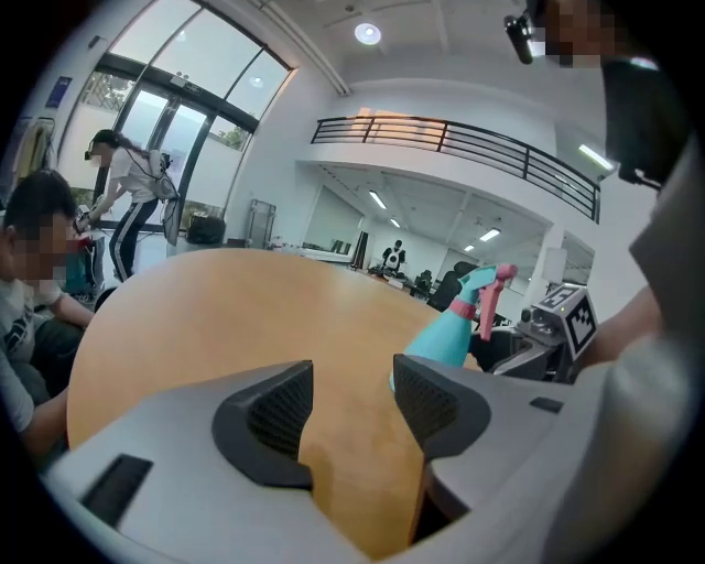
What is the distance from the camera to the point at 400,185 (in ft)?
10.763

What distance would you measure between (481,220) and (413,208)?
1819 millimetres

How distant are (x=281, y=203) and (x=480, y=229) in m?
4.881

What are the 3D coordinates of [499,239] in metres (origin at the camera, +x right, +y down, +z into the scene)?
(3.731, -1.015, 3.357)

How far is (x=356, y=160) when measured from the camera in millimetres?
2617

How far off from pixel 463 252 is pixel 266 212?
6901mm

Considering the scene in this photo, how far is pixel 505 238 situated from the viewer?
3.148 m

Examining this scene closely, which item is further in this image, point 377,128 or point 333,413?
point 377,128

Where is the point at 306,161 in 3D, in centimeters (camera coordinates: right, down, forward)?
(-101.5, -262.9, 317.6)

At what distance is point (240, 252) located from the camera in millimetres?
494

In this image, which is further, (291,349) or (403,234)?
(403,234)

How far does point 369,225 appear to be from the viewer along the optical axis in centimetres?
678.0

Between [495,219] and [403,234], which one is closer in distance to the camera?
[495,219]

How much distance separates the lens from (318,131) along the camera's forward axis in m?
3.129

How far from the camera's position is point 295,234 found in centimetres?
429.7

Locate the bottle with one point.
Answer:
[446, 335]

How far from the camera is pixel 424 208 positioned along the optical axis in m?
3.924

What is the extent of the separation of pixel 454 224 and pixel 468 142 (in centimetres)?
207.4
